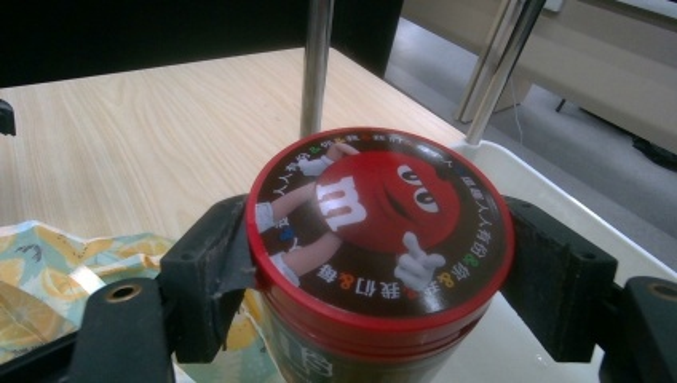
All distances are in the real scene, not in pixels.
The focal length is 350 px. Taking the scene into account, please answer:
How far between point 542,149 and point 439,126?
56.30 inches

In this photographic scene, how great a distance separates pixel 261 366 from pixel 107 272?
0.104 meters

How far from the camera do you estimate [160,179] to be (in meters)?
0.324

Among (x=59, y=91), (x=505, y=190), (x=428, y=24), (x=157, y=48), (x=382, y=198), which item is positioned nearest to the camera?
(x=382, y=198)

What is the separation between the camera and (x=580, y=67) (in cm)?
112.3

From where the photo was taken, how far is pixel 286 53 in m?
0.556

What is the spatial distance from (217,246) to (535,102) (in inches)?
89.27

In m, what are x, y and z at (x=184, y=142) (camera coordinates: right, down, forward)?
(-0.162, -0.051, 0.366)

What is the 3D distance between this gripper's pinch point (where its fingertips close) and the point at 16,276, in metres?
0.194

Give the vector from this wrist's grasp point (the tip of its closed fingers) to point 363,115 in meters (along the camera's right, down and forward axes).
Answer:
(0.024, -0.104, 0.336)

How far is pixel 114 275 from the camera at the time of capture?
202 millimetres

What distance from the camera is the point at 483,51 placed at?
1.386 metres

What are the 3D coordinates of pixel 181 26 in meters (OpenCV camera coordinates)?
(-0.336, -0.354, 0.739)

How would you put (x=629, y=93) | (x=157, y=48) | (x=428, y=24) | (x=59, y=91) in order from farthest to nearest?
(x=428, y=24) > (x=629, y=93) > (x=157, y=48) > (x=59, y=91)

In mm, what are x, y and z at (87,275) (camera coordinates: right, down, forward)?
(-124, 42, 170)

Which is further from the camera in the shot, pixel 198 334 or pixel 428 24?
pixel 428 24

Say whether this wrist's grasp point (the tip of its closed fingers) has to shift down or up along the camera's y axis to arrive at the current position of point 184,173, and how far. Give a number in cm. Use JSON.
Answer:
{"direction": "up", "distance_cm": 2.4}

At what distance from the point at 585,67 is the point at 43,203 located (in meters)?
1.392

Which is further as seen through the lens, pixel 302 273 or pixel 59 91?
pixel 59 91

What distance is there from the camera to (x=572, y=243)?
7.0cm

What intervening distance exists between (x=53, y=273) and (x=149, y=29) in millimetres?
691

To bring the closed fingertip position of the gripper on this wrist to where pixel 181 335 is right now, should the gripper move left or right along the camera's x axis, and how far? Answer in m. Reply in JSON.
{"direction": "left", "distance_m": 0.040}

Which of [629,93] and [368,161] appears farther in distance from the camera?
[629,93]

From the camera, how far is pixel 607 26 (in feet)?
3.402

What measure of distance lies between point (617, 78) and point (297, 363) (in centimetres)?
136.1

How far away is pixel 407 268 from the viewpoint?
0.070 meters

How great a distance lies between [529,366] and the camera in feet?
0.776
